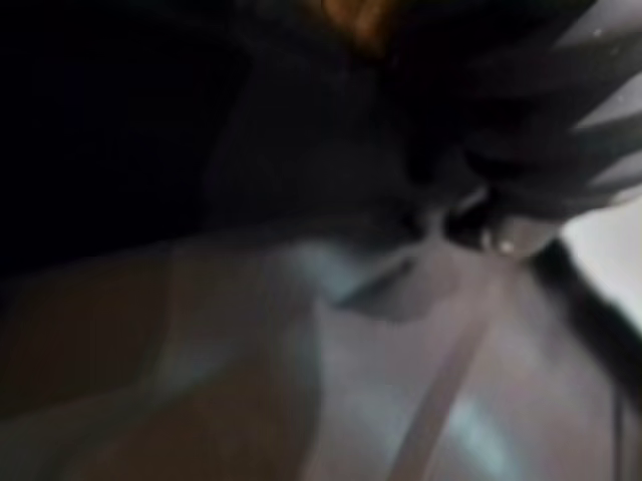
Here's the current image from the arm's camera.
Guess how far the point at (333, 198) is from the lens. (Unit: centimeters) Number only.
11.3
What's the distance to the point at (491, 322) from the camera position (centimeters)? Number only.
9.9
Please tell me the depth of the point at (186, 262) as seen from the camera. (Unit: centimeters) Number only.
7.2
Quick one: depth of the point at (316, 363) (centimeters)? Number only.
7.5
